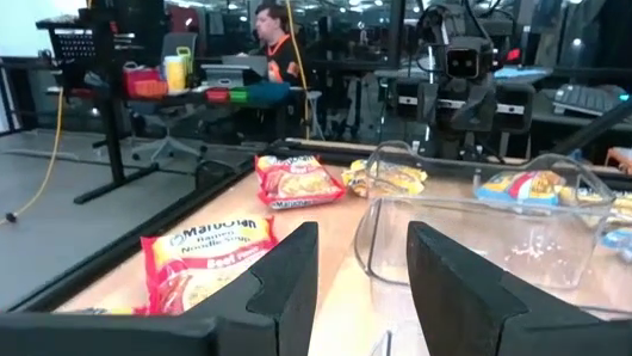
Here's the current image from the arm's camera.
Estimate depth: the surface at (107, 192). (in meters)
2.955 meters
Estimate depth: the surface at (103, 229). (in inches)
94.7 inches
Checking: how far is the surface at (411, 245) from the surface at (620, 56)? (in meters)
4.125 meters
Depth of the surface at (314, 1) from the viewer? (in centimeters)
349.6 centimeters
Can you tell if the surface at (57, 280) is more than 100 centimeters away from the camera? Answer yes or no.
No
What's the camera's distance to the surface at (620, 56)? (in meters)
3.155 meters
